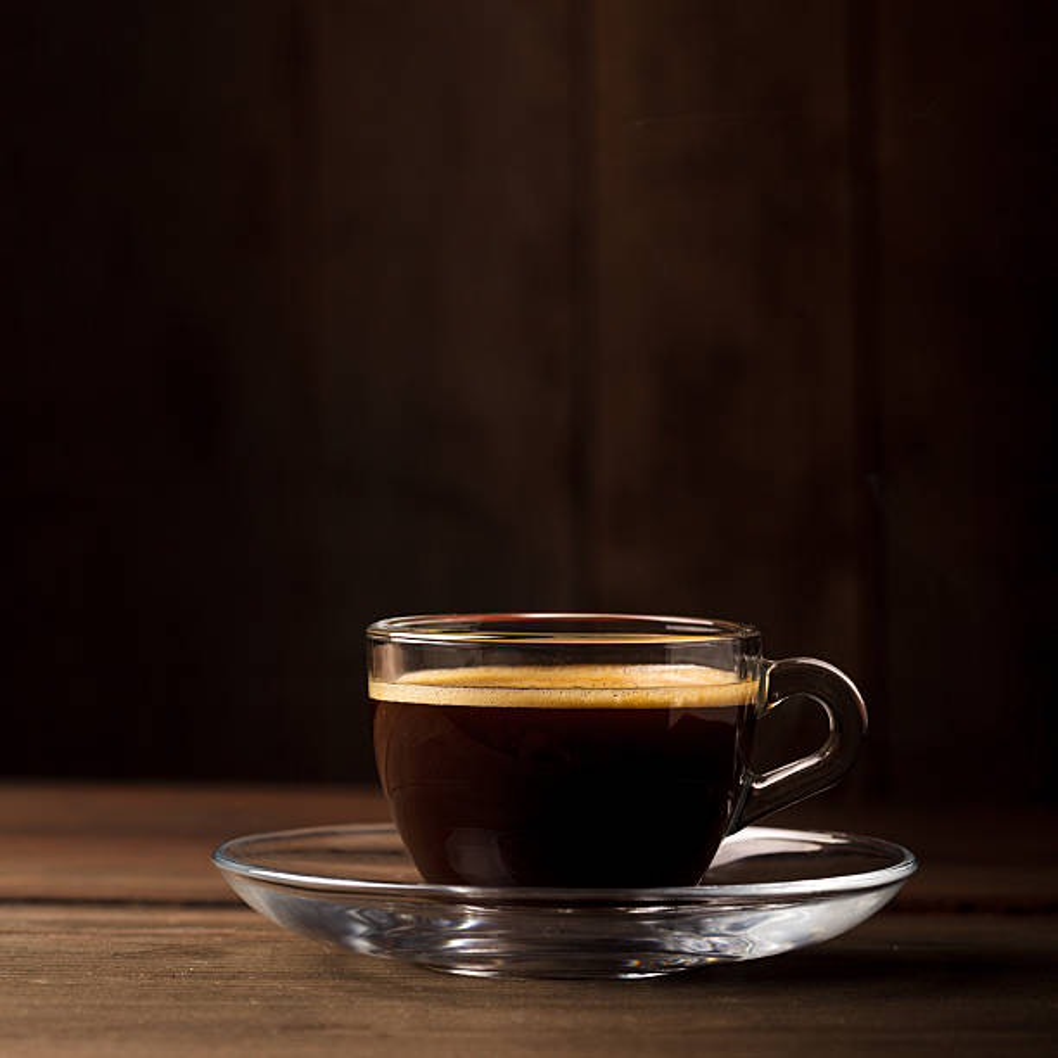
Question: Going by actual dimensions, which is the bigger object here, the glass saucer or the glass coffee cup?
Answer: glass saucer

Question: Going by actual dimensions, which is the bigger object here, the cup rim @ (554,628) or the saucer rim @ (573,896)?
Answer: saucer rim

Question: Is the glass cup handle's width under 9 millimetres? (yes/no)
Answer: No.

Question: Whats the length of the glass cup handle
In millimeters, please. No need to be exact. Number only.
Answer: 38

Question: How far from the camera would you say the cup rim @ (554,628) is? In millimeters, please. No need to be exact. Number only.
Answer: 543

